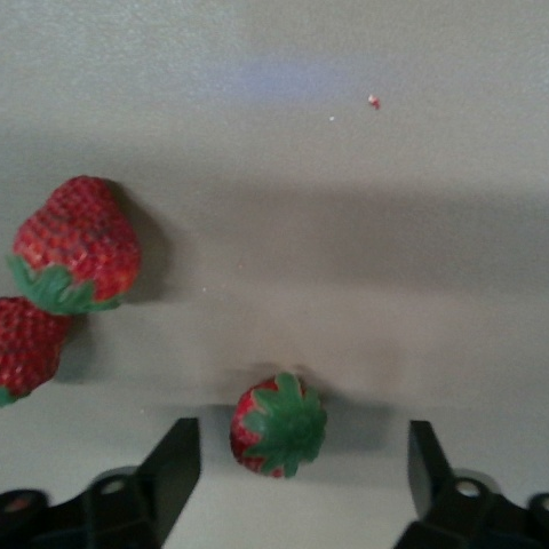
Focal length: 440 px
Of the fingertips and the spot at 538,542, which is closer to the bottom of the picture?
the spot at 538,542
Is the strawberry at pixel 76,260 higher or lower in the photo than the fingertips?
higher
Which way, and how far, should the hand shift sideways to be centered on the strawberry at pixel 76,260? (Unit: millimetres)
left: 58
